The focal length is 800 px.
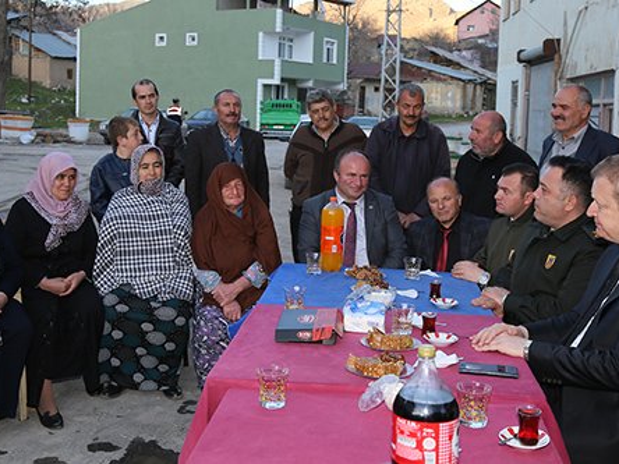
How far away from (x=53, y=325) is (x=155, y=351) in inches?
25.2

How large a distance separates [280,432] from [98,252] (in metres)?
2.86

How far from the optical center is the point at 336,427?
2.41m

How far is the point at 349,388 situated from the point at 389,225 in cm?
256

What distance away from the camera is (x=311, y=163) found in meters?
6.12

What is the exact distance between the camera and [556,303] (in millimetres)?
3714

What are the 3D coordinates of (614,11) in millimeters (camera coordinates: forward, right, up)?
(9206, 3406, 2468)

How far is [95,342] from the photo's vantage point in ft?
15.7

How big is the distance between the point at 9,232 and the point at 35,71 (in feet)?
155

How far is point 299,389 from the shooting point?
8.86 ft

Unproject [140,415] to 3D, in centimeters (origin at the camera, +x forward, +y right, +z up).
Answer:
(460, -98, -107)

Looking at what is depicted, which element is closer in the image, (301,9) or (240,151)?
(240,151)

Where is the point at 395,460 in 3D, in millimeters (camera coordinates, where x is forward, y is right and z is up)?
(2037, 215, -576)

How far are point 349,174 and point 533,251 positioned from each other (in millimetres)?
1404

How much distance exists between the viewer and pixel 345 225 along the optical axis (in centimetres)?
502

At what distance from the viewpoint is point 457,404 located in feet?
7.31

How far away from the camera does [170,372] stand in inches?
195

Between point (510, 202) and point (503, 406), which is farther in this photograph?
point (510, 202)

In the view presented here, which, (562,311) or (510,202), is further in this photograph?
(510,202)

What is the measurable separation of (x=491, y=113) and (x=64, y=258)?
3083 millimetres

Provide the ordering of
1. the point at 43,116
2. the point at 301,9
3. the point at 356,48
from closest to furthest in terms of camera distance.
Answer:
the point at 43,116, the point at 301,9, the point at 356,48

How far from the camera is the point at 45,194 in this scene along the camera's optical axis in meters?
4.72

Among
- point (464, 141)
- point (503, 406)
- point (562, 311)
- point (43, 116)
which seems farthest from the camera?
point (43, 116)
